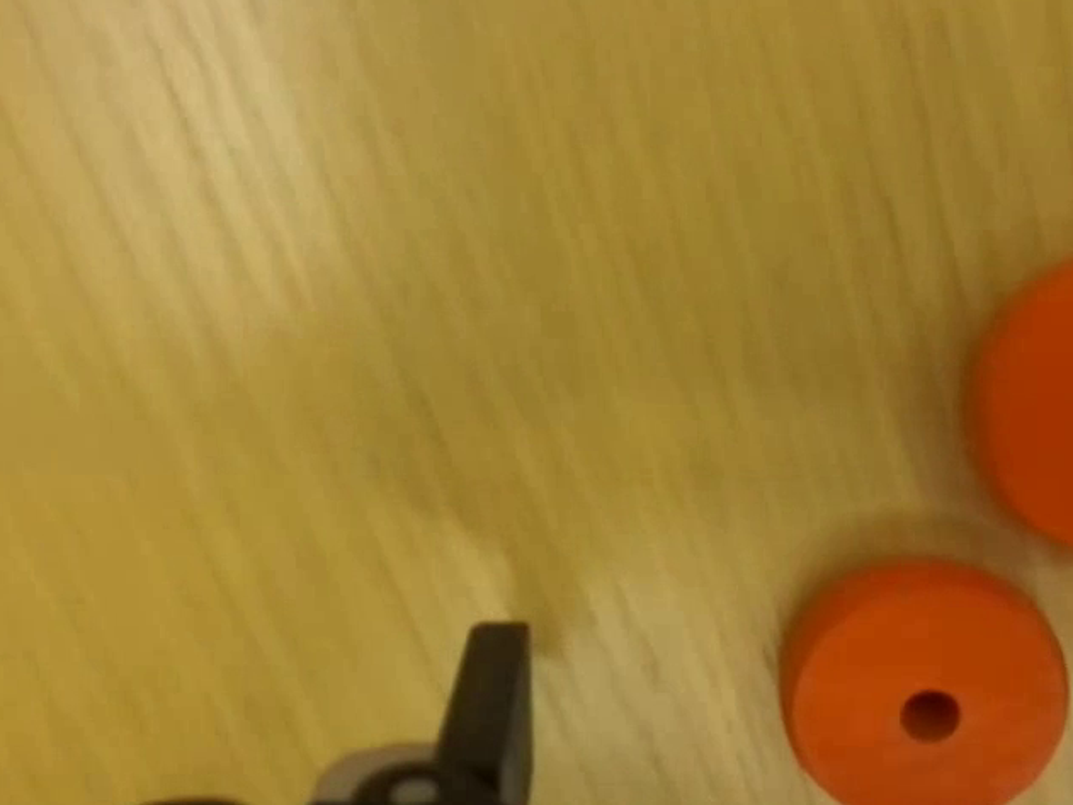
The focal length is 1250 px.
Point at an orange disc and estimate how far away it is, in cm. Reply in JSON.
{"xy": [920, 664], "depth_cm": 15.9}
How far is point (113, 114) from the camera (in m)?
0.150
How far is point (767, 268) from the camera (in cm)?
15.2
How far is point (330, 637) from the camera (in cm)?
17.3
